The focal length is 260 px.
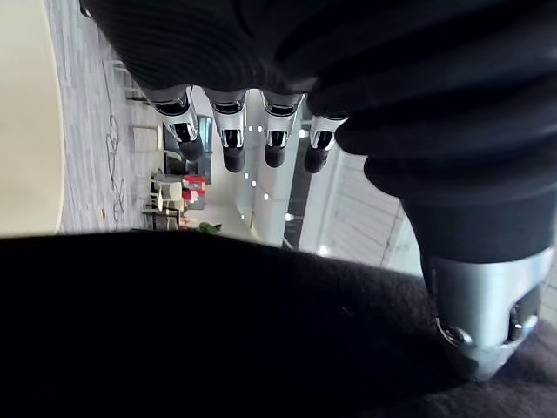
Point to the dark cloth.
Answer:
(218, 323)

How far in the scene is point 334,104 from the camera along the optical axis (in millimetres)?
63

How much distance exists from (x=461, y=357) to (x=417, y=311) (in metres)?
0.026

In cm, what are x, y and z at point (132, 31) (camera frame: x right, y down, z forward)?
(-3.8, -4.6, 6.6)

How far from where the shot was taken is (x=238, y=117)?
17.7cm

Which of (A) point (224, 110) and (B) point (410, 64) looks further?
(A) point (224, 110)

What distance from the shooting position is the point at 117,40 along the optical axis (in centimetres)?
7.0

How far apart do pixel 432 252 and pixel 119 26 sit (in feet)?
0.350

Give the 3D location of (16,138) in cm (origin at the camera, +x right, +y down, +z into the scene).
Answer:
(-31.0, -8.9, 29.9)

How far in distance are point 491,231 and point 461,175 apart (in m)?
0.021

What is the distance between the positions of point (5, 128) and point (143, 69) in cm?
34.5

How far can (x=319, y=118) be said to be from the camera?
6.40 inches

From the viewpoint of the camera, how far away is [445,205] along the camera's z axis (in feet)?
0.222

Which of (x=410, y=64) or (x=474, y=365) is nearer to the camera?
(x=410, y=64)

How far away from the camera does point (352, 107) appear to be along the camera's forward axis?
0.199 feet

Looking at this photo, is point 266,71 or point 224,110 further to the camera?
point 224,110

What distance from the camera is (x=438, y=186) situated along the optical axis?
0.210 feet

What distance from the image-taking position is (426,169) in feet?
0.209
